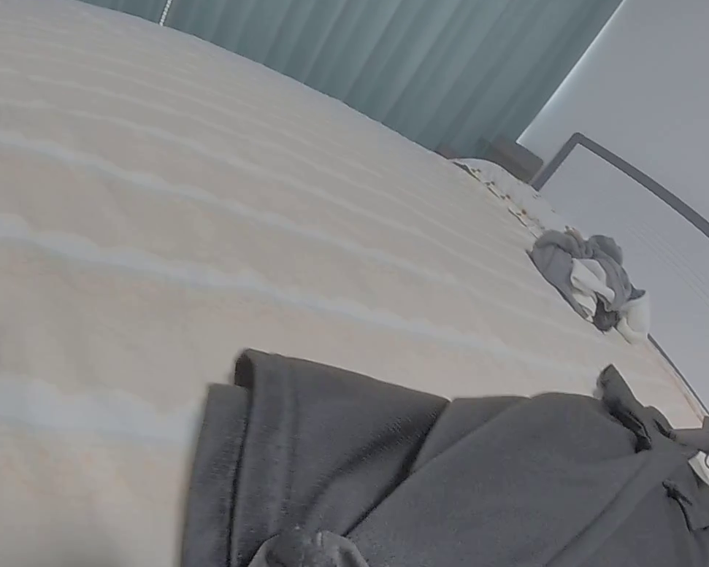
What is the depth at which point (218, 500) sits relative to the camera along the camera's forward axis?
0.281 ft

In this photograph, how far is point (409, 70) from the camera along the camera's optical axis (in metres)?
1.50

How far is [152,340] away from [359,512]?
0.304 feet

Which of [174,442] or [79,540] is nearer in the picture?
[79,540]

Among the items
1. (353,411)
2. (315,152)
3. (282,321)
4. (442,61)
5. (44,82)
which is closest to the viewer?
(353,411)

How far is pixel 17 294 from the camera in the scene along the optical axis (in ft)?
0.33

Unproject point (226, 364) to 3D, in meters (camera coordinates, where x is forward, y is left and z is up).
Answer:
(0.132, 0.047, -0.029)

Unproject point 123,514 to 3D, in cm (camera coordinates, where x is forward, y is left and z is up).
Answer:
(7.2, 5.8, -5.7)

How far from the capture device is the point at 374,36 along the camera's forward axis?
4.533 ft

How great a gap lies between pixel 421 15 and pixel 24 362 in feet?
5.59

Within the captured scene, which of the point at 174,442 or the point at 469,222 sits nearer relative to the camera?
the point at 174,442

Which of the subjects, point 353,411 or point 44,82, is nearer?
point 353,411

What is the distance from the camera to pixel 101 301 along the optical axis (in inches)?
4.72

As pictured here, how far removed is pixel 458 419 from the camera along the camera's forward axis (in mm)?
164

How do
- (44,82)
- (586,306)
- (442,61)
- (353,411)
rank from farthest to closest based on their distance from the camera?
(442,61), (586,306), (44,82), (353,411)

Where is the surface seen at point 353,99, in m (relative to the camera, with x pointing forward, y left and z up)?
(1.543, -0.009, 0.773)

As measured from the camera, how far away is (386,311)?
0.23 metres

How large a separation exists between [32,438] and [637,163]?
68.94 inches

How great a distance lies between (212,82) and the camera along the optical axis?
1.643 feet

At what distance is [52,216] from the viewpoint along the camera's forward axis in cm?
13.7

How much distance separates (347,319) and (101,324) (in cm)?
12.3

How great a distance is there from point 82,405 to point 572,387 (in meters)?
0.39

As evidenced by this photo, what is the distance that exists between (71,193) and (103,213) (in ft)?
0.07
